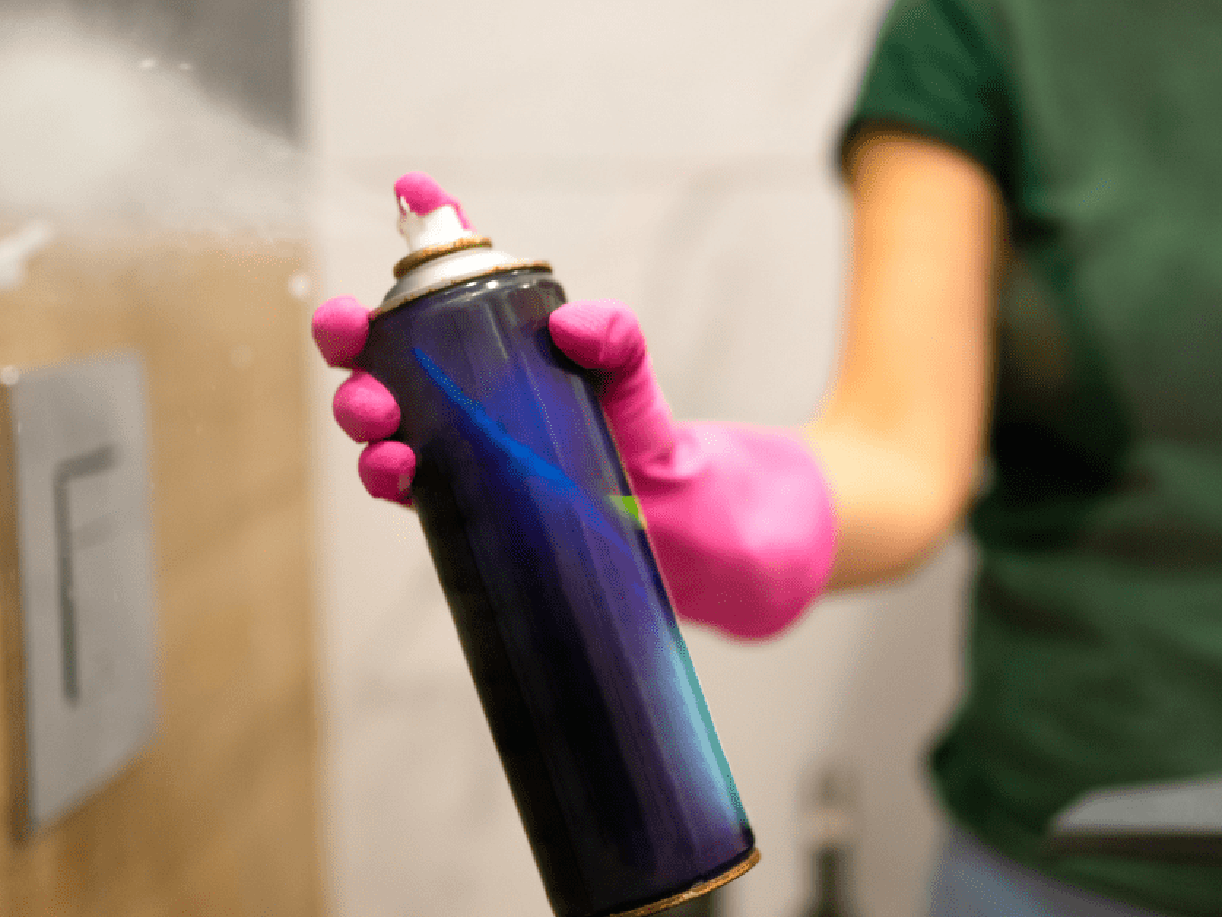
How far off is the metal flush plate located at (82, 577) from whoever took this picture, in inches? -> 16.5 inches.
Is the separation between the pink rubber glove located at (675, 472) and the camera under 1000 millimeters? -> Yes.
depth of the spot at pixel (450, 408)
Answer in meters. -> 0.326 meters.
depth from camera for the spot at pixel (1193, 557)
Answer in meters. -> 0.556 meters.
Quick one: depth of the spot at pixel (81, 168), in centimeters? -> 40.1 centimeters.
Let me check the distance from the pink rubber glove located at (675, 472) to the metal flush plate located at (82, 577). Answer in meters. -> 0.202 meters.
